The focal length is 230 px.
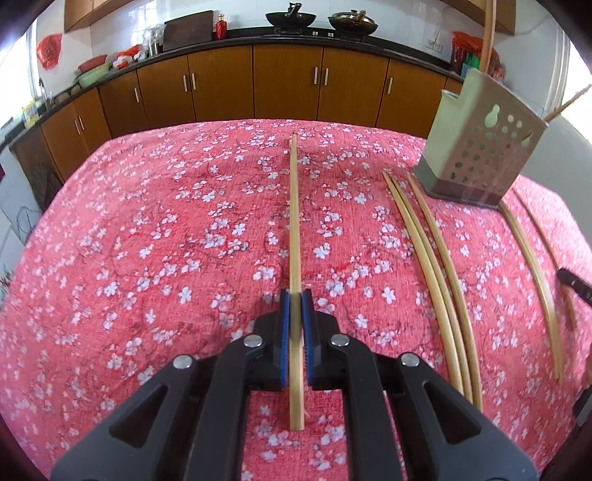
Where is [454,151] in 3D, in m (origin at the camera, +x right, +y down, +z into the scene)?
(0.150, -0.085, 0.163)

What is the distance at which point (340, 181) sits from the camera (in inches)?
8.05

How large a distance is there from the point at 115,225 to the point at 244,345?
17.2cm

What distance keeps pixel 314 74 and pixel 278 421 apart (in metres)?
1.38

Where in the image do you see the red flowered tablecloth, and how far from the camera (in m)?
(148, 259), 0.139 m

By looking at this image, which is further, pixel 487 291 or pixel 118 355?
pixel 487 291

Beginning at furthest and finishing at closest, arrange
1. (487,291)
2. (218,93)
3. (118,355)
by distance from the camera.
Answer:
(218,93), (487,291), (118,355)

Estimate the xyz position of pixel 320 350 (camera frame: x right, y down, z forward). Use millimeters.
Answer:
(9, 39, 75)

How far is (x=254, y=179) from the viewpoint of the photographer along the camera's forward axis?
7.80 inches

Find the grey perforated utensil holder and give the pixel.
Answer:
(481, 148)

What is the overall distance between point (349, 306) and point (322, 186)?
4.42 inches

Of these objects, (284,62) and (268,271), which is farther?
(284,62)

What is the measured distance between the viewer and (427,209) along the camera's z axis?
0.18m

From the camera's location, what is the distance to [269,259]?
146mm

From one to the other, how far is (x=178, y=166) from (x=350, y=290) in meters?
0.21

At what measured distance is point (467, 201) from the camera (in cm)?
20.4

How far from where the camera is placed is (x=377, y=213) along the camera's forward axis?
0.18 m

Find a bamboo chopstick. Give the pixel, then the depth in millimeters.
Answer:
(294, 222), 159 millimeters

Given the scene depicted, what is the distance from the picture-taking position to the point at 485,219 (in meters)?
0.19

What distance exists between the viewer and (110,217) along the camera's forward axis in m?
0.16
